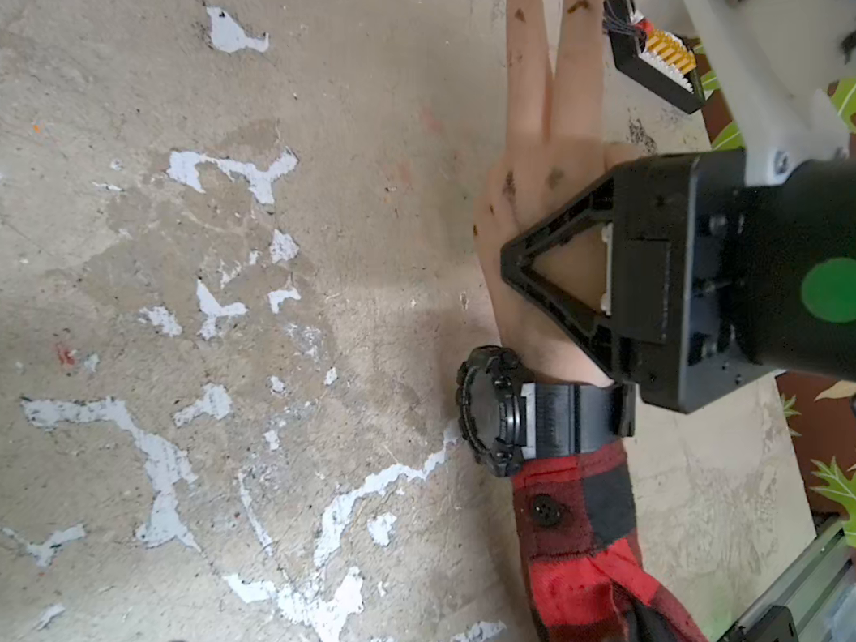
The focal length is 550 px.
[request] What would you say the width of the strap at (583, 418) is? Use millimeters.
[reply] 27 millimeters
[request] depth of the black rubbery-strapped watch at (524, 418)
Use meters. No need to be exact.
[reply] 0.24 meters
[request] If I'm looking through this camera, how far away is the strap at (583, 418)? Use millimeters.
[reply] 237 millimeters
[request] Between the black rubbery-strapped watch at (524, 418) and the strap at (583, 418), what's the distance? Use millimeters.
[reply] 25 millimeters
